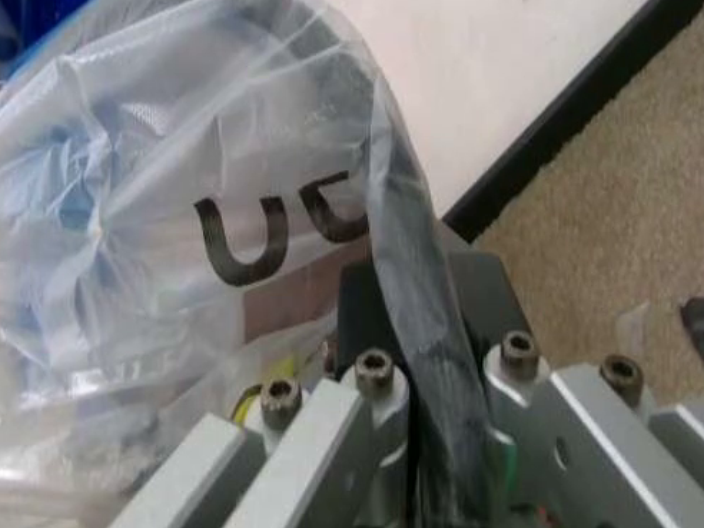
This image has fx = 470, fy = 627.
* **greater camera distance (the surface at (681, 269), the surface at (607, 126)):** surface at (607, 126)
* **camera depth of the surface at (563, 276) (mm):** 471
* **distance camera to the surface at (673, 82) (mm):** 477
